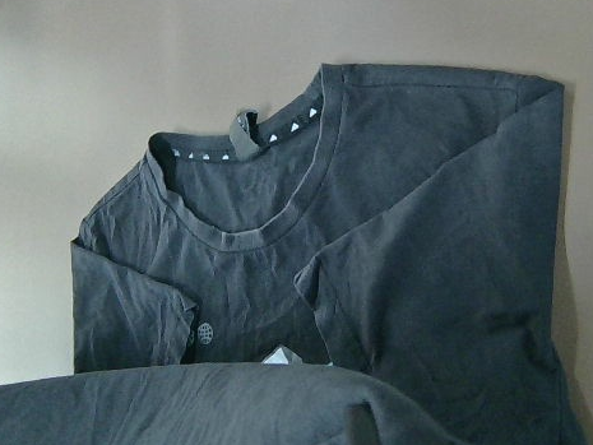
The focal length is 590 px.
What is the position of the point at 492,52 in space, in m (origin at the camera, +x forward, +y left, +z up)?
(0.353, -0.120, 0.103)

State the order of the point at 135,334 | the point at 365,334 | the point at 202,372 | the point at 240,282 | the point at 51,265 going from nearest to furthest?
the point at 202,372, the point at 365,334, the point at 240,282, the point at 135,334, the point at 51,265

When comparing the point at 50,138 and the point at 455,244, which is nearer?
the point at 455,244

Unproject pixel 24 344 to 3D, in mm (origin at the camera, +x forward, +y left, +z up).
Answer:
(679, 303, -137)

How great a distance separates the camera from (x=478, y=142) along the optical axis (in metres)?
0.35

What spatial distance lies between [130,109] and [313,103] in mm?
247

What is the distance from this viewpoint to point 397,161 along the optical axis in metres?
0.39

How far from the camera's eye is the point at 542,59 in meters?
0.33

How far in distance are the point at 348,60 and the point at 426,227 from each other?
144 millimetres

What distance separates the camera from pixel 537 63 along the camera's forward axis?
0.33m

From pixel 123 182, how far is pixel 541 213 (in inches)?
16.34

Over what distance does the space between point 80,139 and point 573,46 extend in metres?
0.52

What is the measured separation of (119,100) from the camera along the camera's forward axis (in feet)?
2.04

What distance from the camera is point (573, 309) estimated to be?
31.3cm

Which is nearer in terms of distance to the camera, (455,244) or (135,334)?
(455,244)

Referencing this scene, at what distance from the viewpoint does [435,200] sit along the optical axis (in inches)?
14.42

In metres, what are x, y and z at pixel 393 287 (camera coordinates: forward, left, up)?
(0.374, -0.062, -0.042)

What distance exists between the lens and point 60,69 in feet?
2.33

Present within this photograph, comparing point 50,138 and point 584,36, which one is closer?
point 584,36

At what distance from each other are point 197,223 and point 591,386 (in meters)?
0.33

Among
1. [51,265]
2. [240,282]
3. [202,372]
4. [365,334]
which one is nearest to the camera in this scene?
[202,372]

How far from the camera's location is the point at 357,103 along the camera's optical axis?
41.0 centimetres

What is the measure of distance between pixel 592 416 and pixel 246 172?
30.5 cm
